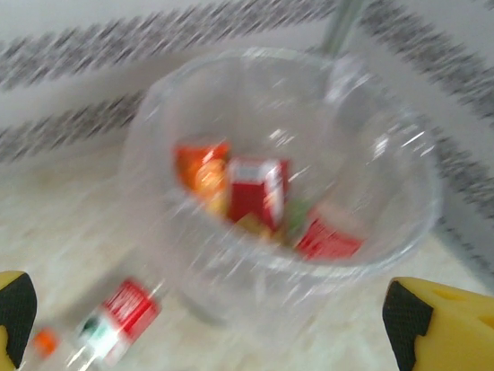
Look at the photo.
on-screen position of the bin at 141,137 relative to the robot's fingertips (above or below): above
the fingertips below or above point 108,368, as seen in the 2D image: above
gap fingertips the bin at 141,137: 21 centimeters
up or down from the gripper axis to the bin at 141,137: down
